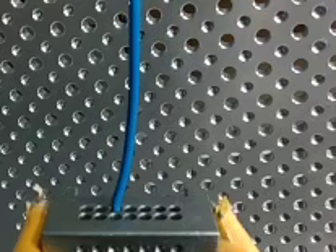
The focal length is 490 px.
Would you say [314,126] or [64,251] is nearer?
[64,251]

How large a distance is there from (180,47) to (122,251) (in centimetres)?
20.1

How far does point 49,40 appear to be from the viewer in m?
0.30

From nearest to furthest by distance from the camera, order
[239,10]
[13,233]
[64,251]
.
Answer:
[64,251] → [239,10] → [13,233]

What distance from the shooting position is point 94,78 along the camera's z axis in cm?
31.2

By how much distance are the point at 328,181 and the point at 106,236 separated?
0.833 feet

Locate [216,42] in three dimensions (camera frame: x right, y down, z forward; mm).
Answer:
(28, -48, 294)

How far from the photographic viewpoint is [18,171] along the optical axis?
35.2cm

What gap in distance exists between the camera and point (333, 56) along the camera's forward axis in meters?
0.29

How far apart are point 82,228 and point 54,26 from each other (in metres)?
0.21

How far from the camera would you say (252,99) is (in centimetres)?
30.9

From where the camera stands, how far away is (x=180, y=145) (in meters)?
0.33

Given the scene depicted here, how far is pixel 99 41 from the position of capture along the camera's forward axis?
0.30 meters

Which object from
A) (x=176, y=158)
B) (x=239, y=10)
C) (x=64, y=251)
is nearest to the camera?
(x=64, y=251)

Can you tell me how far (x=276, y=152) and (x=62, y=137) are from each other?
0.14 m

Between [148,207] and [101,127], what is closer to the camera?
[148,207]

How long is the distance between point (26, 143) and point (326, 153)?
201mm

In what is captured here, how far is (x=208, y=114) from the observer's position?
0.32 m

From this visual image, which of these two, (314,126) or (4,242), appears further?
(4,242)

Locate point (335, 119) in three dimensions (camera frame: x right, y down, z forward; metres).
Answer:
(0.103, -0.004, 0.315)

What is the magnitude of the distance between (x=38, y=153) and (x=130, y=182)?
69 mm

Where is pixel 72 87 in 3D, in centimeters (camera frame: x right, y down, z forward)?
(-6.3, -2.6, 31.9)

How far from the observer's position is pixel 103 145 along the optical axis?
1.095 feet
